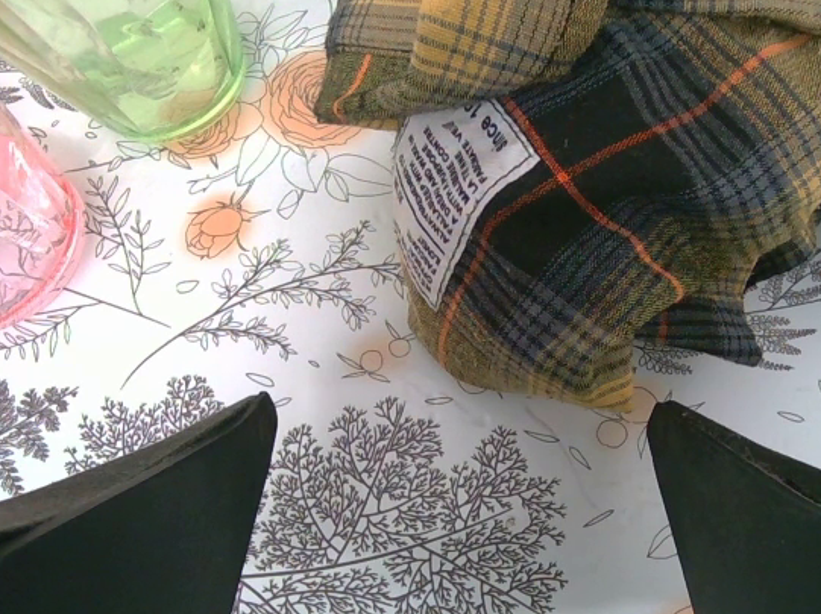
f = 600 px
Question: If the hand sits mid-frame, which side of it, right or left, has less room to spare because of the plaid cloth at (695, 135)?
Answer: right

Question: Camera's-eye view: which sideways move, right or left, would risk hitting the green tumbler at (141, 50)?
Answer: left

